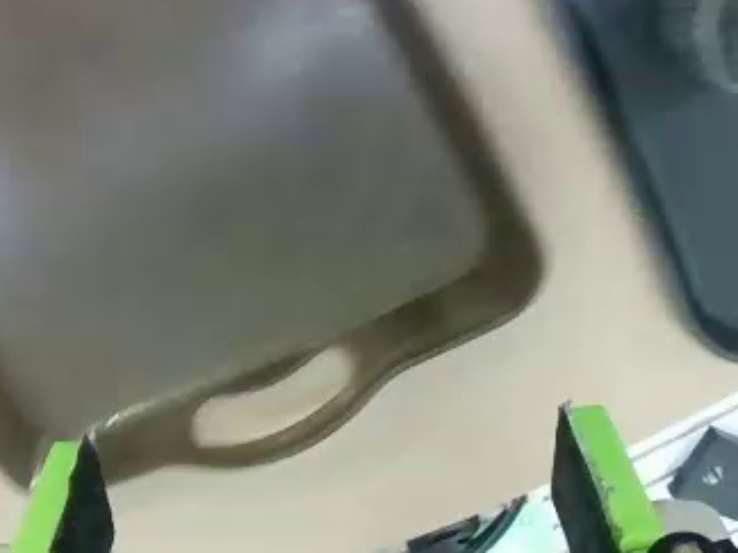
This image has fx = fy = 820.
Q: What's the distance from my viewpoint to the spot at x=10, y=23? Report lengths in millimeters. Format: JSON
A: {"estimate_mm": 324}
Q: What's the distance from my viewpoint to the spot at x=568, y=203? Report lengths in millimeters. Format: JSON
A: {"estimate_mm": 364}
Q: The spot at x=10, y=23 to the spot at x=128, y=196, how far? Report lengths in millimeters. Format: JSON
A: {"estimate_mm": 95}
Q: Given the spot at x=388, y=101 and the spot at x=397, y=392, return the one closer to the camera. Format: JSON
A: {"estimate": "spot at x=388, y=101"}
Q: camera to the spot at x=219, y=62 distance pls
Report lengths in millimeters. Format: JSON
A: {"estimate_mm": 334}
